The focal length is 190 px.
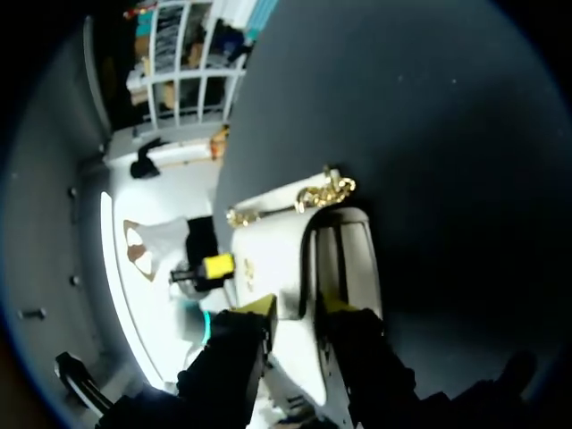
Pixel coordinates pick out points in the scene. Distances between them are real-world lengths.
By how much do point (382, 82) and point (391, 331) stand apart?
0.521 feet

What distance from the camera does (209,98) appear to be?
9.556ft

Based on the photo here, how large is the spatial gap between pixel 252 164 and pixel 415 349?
0.962 feet

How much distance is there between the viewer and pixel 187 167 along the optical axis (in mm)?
2709

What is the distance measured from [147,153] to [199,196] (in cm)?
128.1

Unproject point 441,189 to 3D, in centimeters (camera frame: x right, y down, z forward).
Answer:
(6.8, -1.6, 6.8)

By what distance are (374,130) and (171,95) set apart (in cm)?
329.9

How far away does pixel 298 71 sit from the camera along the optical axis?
13.4cm

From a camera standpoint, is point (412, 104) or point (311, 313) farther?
point (311, 313)

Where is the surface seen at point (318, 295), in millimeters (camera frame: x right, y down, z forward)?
(13, 42, 105)

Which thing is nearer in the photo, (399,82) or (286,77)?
(399,82)

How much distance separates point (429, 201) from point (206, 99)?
415.4 centimetres

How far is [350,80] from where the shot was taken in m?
0.10

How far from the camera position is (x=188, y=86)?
2440 millimetres

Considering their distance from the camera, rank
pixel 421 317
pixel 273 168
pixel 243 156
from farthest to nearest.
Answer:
1. pixel 243 156
2. pixel 273 168
3. pixel 421 317

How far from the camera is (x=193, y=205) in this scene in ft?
8.46

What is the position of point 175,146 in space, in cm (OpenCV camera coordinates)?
(-205.6, -131.5, 260.0)

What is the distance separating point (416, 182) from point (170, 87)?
3.28m

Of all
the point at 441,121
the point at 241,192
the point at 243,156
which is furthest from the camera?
the point at 241,192

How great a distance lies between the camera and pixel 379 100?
8.4cm

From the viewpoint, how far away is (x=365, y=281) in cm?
10.9

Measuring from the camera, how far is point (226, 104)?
276.2 centimetres

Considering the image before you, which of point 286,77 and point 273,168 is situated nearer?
point 286,77
